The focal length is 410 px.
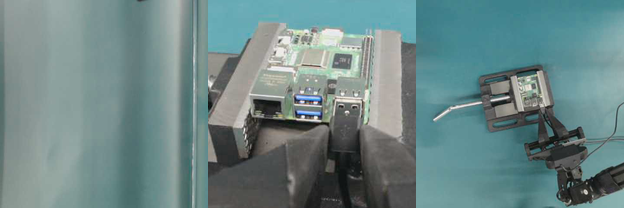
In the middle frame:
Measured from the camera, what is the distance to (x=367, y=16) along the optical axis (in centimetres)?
40.9

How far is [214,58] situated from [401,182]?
228 millimetres

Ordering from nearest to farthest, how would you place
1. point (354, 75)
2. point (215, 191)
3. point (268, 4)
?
point (215, 191) < point (354, 75) < point (268, 4)

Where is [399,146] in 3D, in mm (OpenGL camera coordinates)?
(26, -13, -120)

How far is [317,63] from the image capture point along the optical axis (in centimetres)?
23.5

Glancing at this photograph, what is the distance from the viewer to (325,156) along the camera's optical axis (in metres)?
0.160

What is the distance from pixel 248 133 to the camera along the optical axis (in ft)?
0.678

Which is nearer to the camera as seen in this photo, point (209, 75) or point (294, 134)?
point (294, 134)

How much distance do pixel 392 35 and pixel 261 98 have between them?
0.112 m

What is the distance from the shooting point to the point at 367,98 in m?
0.213

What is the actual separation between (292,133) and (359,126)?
6.9 centimetres

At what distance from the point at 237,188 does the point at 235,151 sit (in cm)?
12.0

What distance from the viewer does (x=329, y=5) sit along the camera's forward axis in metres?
0.431

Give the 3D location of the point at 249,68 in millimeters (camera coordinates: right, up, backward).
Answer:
(-34, 19, -234)

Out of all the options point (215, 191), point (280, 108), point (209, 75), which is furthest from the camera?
point (209, 75)

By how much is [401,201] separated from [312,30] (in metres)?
0.195

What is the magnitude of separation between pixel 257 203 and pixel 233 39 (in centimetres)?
31.0

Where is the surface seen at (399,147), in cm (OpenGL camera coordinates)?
(2.5, -1.3, -11.9)

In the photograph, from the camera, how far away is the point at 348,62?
0.781 ft

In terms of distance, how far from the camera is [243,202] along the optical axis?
8.2 centimetres

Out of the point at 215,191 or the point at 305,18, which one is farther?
the point at 305,18

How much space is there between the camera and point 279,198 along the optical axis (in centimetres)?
9.2

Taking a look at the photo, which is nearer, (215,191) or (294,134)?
(215,191)
